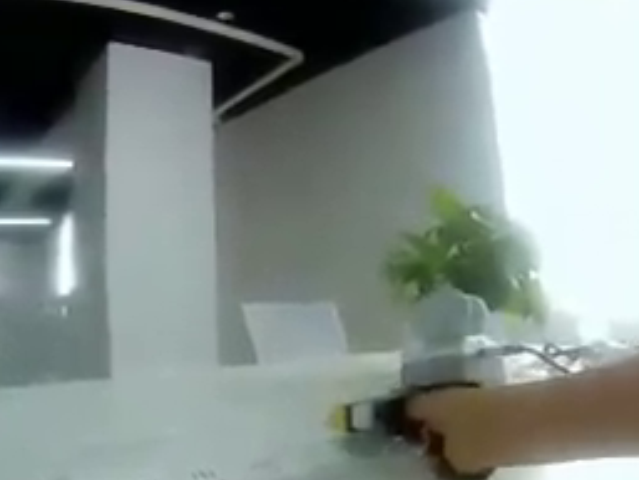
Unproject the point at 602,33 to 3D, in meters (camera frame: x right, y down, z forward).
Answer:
(1.203, -0.907, 1.853)

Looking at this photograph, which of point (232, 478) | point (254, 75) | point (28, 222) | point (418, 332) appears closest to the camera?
point (232, 478)

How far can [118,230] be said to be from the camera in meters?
2.798

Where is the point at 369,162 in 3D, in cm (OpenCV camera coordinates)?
(26.1, -39.9, 269.6)

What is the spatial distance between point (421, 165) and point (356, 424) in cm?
214.1

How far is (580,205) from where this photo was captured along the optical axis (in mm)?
1953

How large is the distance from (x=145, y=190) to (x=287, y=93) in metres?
1.043

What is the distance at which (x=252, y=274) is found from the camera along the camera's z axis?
3343 millimetres

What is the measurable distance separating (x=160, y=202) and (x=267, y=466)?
9.301 ft

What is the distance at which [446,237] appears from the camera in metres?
0.968

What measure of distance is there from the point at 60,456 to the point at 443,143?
2.228 metres

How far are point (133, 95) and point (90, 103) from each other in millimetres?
322

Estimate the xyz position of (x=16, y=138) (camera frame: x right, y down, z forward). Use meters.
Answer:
(-2.356, -0.930, 3.692)

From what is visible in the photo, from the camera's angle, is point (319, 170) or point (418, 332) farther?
point (319, 170)

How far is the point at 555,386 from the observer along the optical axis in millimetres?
308

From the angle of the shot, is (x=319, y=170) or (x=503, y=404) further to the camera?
(x=319, y=170)

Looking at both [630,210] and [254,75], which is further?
[254,75]

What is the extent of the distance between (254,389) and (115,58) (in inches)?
106.20

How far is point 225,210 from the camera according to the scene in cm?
359.5

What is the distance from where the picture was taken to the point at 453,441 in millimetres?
367

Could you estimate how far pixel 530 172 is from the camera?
2111 mm

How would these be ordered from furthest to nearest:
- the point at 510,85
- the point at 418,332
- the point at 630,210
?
the point at 510,85, the point at 630,210, the point at 418,332

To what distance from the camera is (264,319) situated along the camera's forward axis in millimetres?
1650
